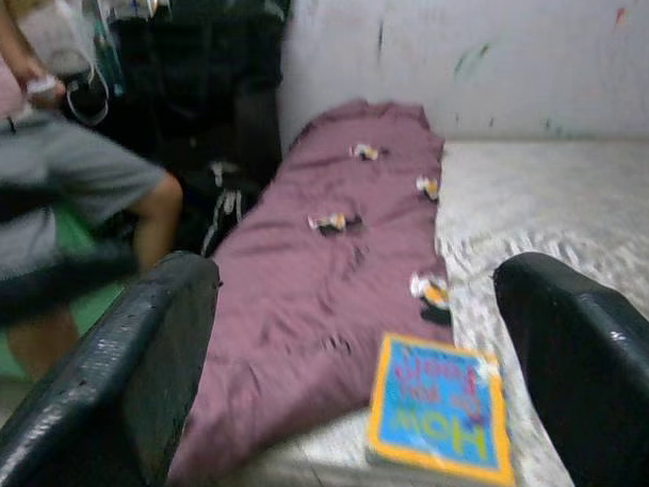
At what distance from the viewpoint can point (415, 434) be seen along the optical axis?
0.496 meters

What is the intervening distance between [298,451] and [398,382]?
147 millimetres

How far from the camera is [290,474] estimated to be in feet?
1.595

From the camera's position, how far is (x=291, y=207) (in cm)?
106.1

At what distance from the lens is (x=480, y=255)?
2.784 feet

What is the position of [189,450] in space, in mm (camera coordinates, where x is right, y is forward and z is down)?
(-140, 454, 214)

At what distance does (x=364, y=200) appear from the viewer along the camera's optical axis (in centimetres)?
104.7

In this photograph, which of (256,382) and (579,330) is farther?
(256,382)

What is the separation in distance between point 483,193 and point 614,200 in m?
0.287

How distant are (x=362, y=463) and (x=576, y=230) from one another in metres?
0.686

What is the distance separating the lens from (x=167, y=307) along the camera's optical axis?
0.072 meters

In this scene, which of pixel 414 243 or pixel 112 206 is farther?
pixel 112 206

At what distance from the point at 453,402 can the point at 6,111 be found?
3.379ft

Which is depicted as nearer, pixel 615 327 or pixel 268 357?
pixel 615 327

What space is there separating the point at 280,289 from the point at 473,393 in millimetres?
356

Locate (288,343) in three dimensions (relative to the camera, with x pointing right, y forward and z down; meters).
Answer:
(-0.048, 0.587, 0.134)

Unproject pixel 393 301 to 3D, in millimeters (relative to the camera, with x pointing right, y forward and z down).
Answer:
(112, 704, 92)

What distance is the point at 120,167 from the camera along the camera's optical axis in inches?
42.57

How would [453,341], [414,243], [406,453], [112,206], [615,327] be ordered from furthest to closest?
1. [112,206]
2. [414,243]
3. [453,341]
4. [406,453]
5. [615,327]

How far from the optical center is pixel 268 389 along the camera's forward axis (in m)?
0.500

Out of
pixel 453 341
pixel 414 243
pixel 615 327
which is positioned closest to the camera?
pixel 615 327

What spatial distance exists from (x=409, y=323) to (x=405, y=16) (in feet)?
3.674

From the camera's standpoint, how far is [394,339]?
2.011 feet
